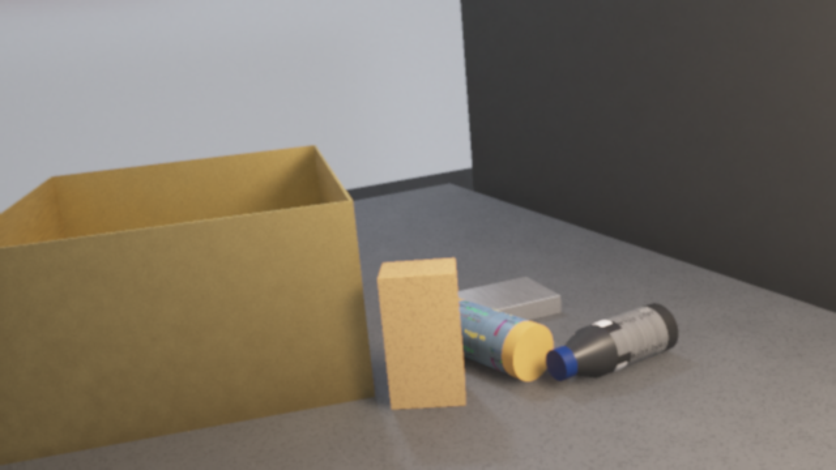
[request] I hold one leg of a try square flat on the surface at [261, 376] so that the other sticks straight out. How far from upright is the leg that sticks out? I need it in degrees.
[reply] 90°.
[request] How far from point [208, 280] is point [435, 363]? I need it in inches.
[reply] 8.4 in.
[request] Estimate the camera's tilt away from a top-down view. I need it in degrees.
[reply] 74°.
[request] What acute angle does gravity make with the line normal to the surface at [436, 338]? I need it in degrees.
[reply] 90°.
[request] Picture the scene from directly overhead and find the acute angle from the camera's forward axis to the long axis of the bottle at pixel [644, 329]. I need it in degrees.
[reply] 61°.
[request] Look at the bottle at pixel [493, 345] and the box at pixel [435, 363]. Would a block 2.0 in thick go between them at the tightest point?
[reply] No.
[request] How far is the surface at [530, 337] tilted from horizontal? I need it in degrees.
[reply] 89°.
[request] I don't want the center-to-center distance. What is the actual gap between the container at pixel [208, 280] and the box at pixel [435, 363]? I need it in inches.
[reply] 0.7 in.
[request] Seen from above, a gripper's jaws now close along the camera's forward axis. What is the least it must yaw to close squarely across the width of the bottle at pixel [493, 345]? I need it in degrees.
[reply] 51°.
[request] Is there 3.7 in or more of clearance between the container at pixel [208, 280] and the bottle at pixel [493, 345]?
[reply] No.
